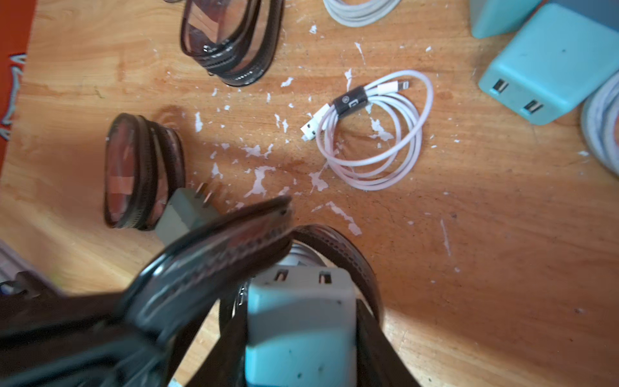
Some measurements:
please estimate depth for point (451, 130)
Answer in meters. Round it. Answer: Close to 0.14m.
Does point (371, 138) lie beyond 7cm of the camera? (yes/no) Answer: Yes.
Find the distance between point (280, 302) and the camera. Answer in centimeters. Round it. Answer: The depth is 7cm.
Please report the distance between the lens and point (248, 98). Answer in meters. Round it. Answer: I'd estimate 0.20m.
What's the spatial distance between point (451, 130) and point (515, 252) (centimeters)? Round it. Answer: Estimated: 7cm.
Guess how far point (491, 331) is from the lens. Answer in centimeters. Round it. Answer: That's 12cm.
